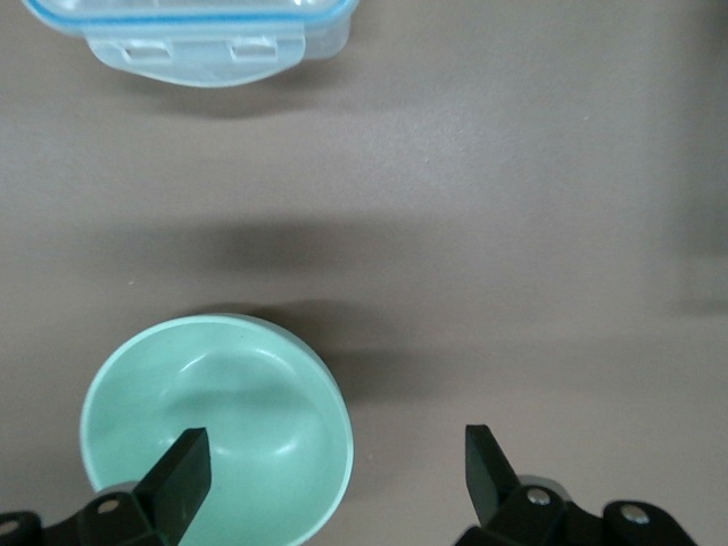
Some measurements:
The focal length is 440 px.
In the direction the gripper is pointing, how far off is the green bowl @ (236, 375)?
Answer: approximately 3.5 in
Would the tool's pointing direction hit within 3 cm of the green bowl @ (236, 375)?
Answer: no
